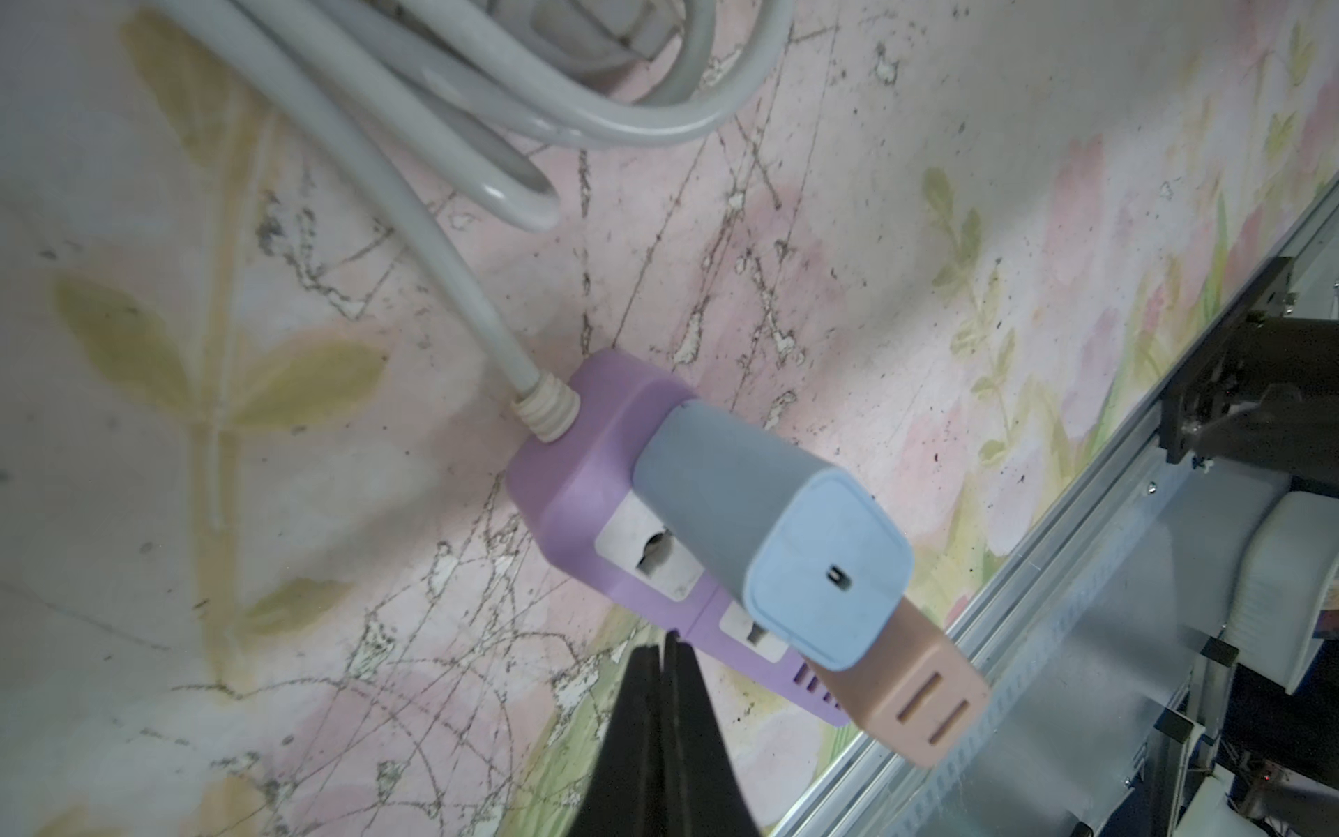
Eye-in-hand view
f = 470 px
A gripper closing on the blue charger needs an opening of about 27 millimetres.
